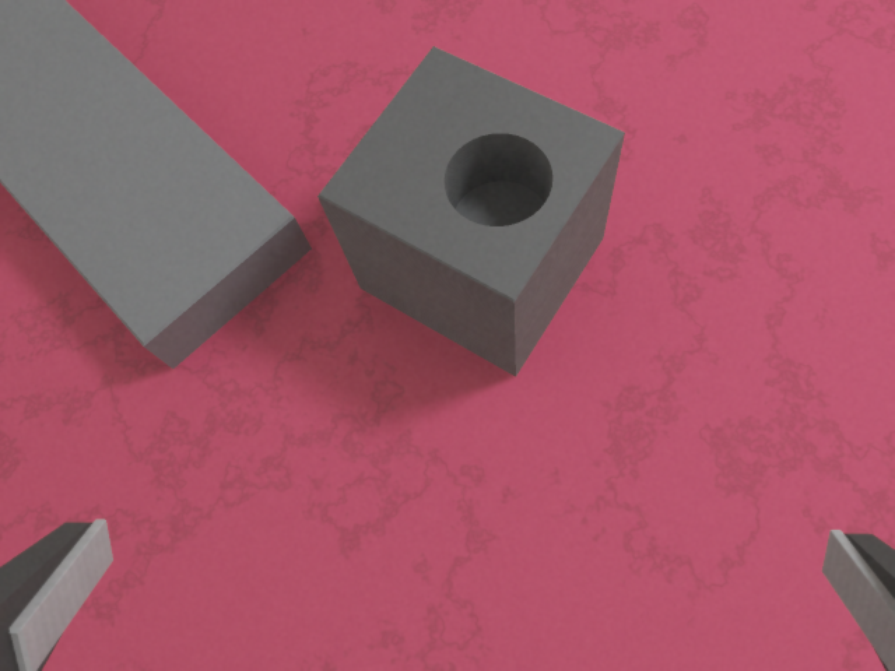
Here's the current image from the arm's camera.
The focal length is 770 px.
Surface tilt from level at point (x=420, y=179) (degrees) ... 0
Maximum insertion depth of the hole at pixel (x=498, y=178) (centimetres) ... 2.3
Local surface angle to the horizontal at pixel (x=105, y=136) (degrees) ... 0
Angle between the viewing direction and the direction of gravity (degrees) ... 22
